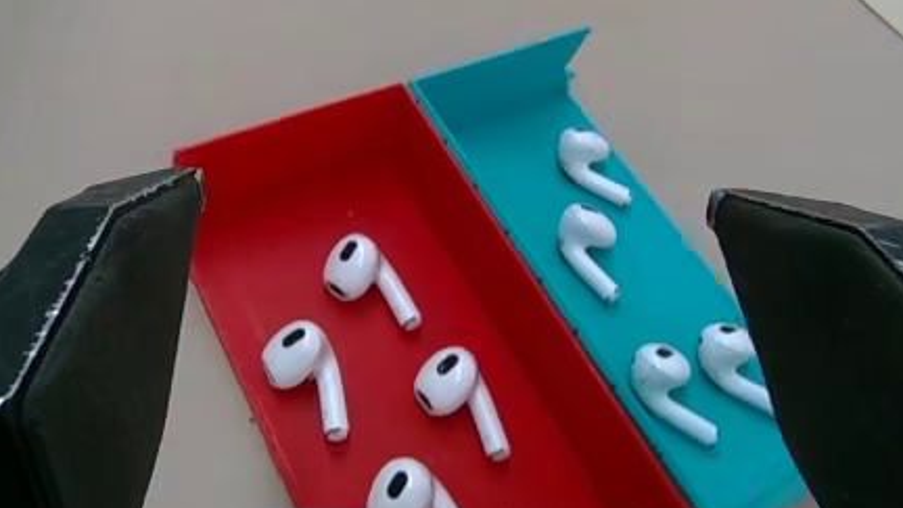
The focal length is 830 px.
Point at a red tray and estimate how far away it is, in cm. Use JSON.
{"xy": [364, 166], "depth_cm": 26.1}
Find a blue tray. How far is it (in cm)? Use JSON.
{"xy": [504, 107], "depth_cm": 28.9}
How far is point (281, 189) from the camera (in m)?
0.25
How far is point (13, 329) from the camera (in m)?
0.06
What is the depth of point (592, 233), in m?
0.25
